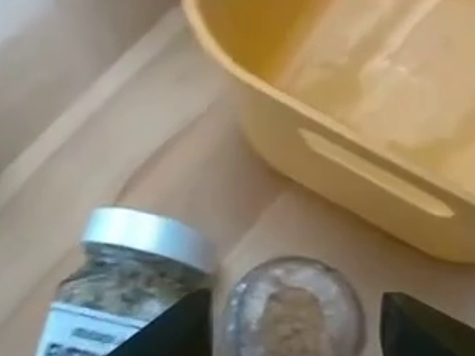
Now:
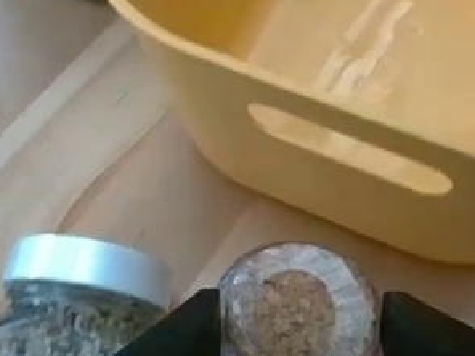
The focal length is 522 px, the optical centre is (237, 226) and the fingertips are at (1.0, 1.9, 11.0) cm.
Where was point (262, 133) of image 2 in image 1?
[306, 146]
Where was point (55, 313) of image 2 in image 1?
[124, 271]
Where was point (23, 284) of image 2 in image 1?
[98, 246]
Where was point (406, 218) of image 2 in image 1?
[415, 225]
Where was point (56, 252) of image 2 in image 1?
[125, 224]
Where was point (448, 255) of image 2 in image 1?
[446, 254]
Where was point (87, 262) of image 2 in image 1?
[149, 234]
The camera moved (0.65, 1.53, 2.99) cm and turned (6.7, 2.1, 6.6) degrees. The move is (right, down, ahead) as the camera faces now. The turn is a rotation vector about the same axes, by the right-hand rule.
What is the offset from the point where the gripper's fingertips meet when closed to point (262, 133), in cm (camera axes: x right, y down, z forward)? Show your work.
In image 1: (306, 146)
Lens distortion: small
With the camera's turn undone = (306, 146) rotated by (-6.7, -2.1, -6.6) degrees = (280, 202)
Parallax in y = 202 − 133 = 69 px
Pixels from centre = 202 − 226 = -24 px
Depth = (focal length × move down − pixels from centre × move ahead) / parallax = (522 × 1.53 − (-24) × 2.99) / 69 = (798.66 − (-71.76)) / 69 = 870.42 / 69 = 12.6 cm
Right of the camera = (x − centre x) × depth / focal length = (262 − 237) × 12.6 / 522 = 0.6 cm
Down from the camera = (y − centre y) × depth / focal length = (133 − 226) × 12.6 / 522 = -2.2 cm
Offset = (right, down, depth) − fingertips = (0.6, -2.2, 12.6) − (1.0, 1.9, 11.0) = (-0.4, -4.1, 1.6) cm
If I closed now, would that point be between the fingertips? no
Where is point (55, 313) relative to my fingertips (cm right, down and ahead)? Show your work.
In image 1: (124, 271)
Lens distortion: small
With the camera's turn undone = (124, 271) rotated by (-6.7, -2.1, -6.6) degrees = (111, 348)
Parallax in x = 111 − 55 = 56 px
Pixels from centre = 111 − 237 = -126 px
Depth = (focal length × move right − pixels from centre × move ahead) / parallax = (522 × 0.65 − (-126) × 2.99) / 56 = (339.3 − (-376.74)) / 56 = 716.04 / 56 = 12.8 cm
Right of the camera = (x − centre x) × depth / focal length = (55 − 237) × 12.8 / 522 = -4.5 cm
Down from the camera = (y − centre y) × depth / focal length = (313 − 226) × 12.8 / 522 = 2.1 cm
Offset = (right, down, depth) − fingertips = (-4.5, 2.1, 12.8) − (1.0, 1.9, 11.0) = (-5.5, 0.2, 1.8) cm
If I closed now, would that point be between the fingertips? no
